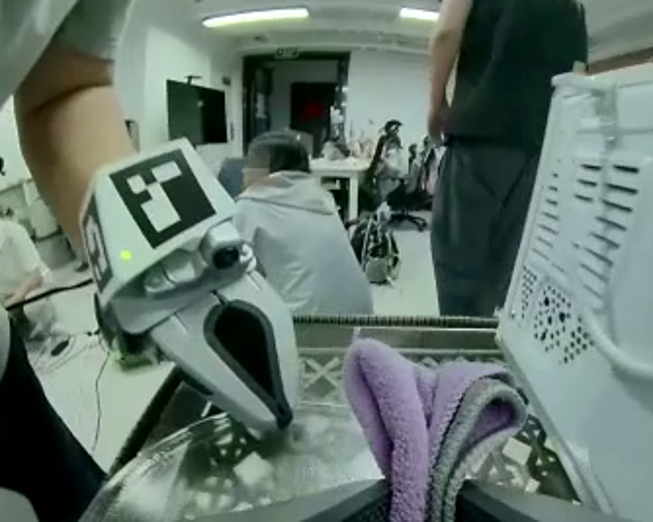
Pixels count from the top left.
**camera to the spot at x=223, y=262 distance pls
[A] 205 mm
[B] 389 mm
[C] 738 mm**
A

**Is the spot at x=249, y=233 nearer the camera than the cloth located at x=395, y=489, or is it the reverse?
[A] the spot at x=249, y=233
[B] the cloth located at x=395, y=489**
B

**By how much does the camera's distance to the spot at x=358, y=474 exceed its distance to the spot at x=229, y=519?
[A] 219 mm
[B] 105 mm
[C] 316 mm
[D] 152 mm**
B

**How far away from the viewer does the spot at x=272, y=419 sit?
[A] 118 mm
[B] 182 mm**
B

